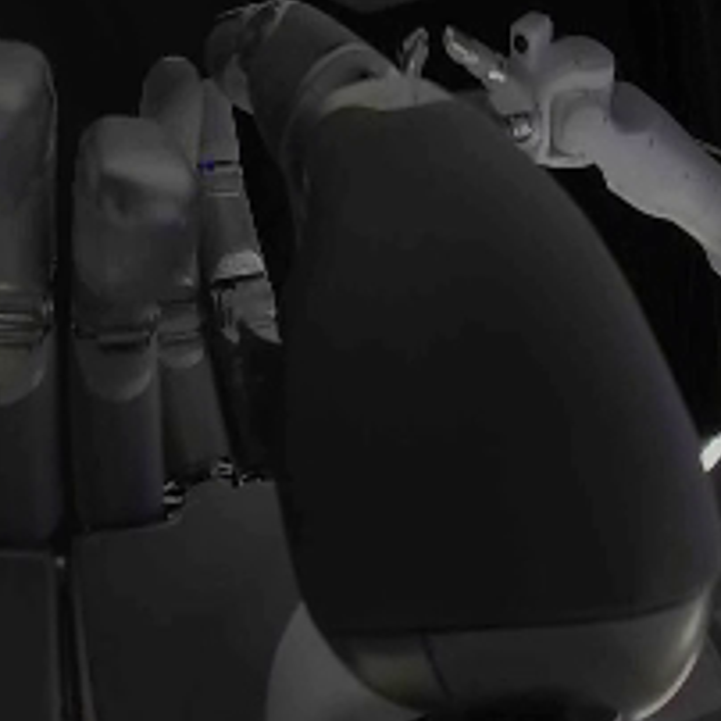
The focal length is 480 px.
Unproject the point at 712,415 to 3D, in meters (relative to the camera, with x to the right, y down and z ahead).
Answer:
(1.051, 0.196, 1.263)

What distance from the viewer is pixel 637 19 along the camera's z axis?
1.077 meters

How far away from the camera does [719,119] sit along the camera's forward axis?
1.095 m

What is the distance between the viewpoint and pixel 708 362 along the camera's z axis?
1.247 metres

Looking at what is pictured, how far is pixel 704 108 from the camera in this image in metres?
1.101

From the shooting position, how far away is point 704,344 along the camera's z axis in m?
1.244

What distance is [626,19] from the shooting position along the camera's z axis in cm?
108.0

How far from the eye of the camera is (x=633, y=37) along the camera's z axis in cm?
109.2

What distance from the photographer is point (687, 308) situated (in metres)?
1.244

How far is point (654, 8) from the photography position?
1060 millimetres
